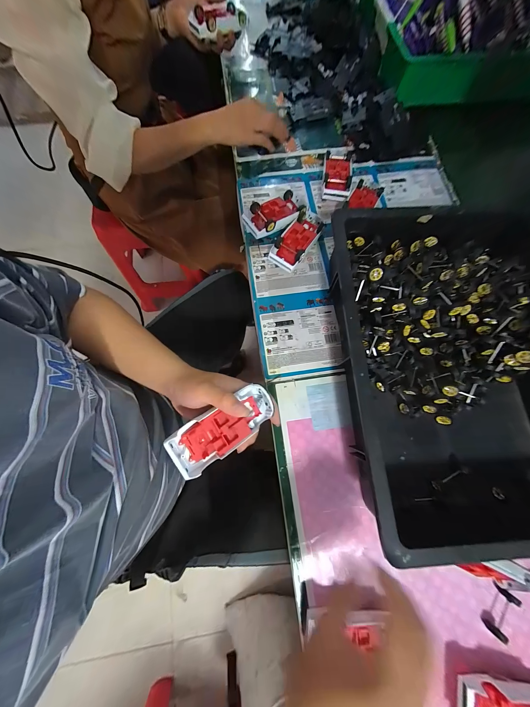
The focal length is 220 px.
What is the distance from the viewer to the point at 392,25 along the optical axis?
48.1 centimetres

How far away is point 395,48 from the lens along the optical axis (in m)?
0.493

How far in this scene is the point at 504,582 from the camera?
0.288 m

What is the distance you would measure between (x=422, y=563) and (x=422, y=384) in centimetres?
22.3

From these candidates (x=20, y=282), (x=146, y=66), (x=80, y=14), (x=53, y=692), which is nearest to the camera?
(x=20, y=282)

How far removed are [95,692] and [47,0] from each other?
5.304 feet

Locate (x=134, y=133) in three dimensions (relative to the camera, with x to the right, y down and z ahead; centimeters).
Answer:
(-24.2, -40.8, 41.4)

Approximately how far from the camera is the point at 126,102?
49.3cm

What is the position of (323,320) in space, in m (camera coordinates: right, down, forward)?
(0.103, -0.059, 0.394)

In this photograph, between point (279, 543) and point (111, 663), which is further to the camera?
point (111, 663)

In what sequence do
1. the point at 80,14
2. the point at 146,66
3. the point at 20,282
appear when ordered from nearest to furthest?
the point at 20,282
the point at 80,14
the point at 146,66

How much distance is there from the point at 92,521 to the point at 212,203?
2.417 feet

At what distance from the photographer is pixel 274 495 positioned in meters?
0.409

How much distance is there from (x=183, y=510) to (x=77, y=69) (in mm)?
718

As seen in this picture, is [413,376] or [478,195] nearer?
[413,376]

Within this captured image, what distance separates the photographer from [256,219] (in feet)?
1.358

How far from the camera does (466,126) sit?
57.3 centimetres

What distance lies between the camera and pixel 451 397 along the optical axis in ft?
1.079

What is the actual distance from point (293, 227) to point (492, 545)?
0.496 meters

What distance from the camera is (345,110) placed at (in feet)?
1.678

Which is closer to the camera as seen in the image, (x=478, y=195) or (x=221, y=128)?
(x=221, y=128)

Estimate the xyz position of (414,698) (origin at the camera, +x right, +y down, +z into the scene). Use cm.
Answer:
(9.5, 22.0, 14.2)

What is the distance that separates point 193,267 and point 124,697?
1.392 metres
